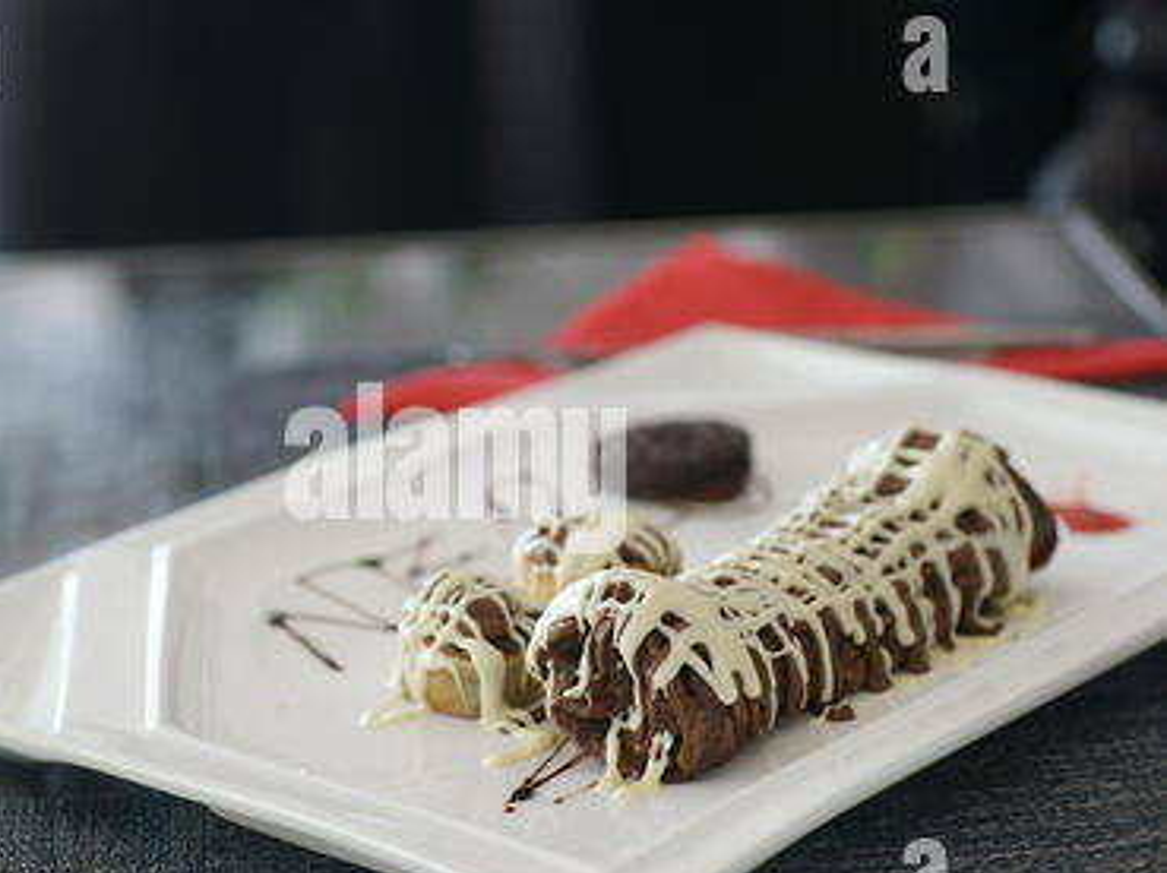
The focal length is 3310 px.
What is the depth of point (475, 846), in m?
0.667
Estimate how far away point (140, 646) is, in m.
0.781
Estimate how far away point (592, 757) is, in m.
0.716
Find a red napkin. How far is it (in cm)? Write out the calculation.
Location: (725, 302)
Edge pixels: (548, 336), (959, 317)
Size in the image = √((959 − 548)² + (336 − 317)²) = 411 px
Physical size ≈ 13.7 cm
Distance = focal length × physical size ÷ size in the image = 3310 × 13.7 ÷ 411 = 110.3 cm
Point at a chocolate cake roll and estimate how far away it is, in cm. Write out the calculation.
Location: (795, 608)
Edge pixels: (555, 716), (1035, 495)
Size in the image = √((1035 − 555)² + (716 − 495)²) = 528 px
Physical size ≈ 11.8 cm
Distance = focal length × physical size ÷ size in the image = 3310 × 11.8 ÷ 528 = 74.0 cm
